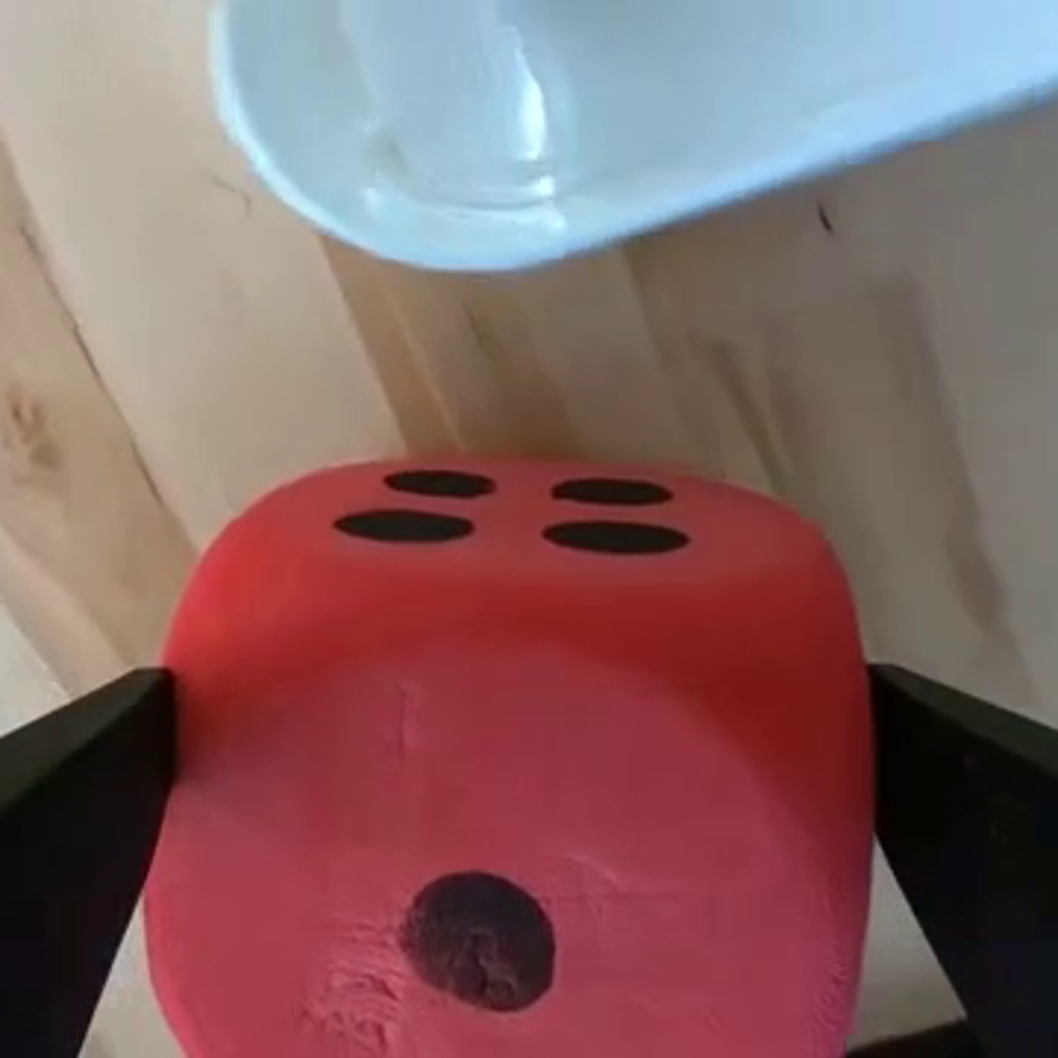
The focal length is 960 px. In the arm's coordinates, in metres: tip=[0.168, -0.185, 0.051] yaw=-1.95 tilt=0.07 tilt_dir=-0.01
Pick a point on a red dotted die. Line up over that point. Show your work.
Red dotted die: pixel (509, 768)
Spot straight below the gripper: (519, 704)
Error right in the picture ≈ -0.001 m
Error up in the picture ≈ 0.001 m
Picture right, in the arm's axes = (cos(yaw), sin(yaw)) = (cos(-1.95), sin(-1.95)) = (-0.370, -0.929)
Picture up, in the arm's axes = (-sin(yaw), cos(yaw)) = (0.929, -0.370)
Move = error right × picture right + error up × picture up = -0.001 × (-0.370, -0.929) + 0.001 × (0.929, -0.370) = (0.001, 0.001) m
Goal = tip + move = (0.168, -0.185) + (0.001, 0.001) = (0.169, -0.184) m
Distance to move = √(0.001² + 0.001²) = 0.001 m
Lined up already (within 0.02 m)? 0.001 < 0.02, so yes
